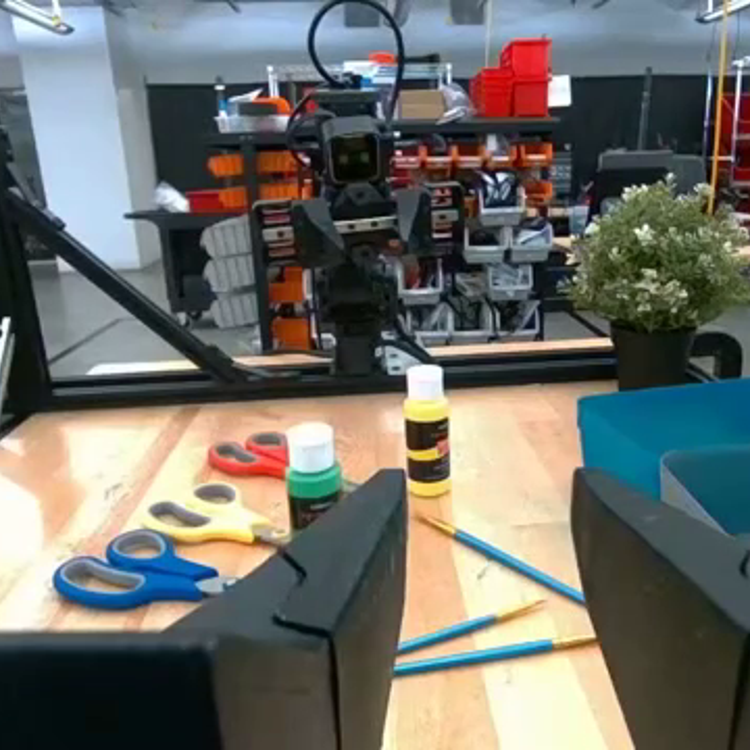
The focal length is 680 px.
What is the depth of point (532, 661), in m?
0.349
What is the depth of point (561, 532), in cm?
47.0
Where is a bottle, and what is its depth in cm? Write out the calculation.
Pixel: (426, 405)
Endpoints: (426, 365), (426, 494)
Apparent size = 494 - 365 = 129 px
Physical size ≈ 9.8 cm
Depth = focal length · physical size / apparent size = 680 · 9.8 / 129 = 51.7 cm
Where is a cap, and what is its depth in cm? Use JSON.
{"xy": [309, 436], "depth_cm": 39.3}
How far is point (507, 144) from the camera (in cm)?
226.3
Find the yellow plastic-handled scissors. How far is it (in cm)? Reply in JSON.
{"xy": [213, 517], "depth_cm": 48.8}
